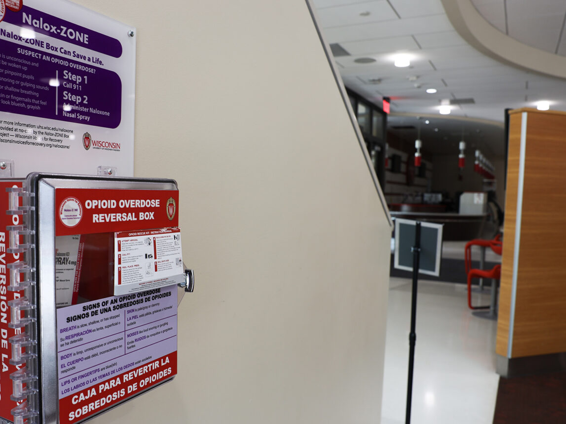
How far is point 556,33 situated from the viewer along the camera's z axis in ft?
20.1

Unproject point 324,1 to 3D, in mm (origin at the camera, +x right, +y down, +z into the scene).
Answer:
(398, -2052, 4450)

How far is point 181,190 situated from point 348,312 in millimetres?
986

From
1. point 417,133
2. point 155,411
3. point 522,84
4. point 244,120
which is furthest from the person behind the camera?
point 417,133

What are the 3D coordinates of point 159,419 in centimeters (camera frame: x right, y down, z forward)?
(-21, 35, 75)

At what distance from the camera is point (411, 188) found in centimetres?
1878

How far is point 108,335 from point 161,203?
181mm

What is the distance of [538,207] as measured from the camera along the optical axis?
3.54m

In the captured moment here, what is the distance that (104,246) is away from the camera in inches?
20.7

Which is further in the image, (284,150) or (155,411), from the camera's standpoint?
(284,150)

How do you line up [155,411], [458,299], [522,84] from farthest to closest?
[522,84] > [458,299] > [155,411]

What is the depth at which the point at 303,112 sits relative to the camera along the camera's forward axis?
1.19 metres

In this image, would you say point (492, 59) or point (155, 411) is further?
point (492, 59)

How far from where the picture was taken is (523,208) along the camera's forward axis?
3.50 meters

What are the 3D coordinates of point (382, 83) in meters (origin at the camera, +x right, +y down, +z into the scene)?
(1.69, -2.22, 7.92)

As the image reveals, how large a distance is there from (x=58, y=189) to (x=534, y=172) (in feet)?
12.2

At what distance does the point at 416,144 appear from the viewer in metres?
12.4

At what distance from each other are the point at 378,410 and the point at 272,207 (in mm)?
1360

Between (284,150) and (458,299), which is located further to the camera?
(458,299)

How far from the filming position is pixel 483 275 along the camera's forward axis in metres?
5.04

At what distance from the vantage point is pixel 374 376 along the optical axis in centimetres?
191

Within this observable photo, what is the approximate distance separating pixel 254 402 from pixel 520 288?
3115 mm

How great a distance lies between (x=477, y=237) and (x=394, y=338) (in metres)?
11.2
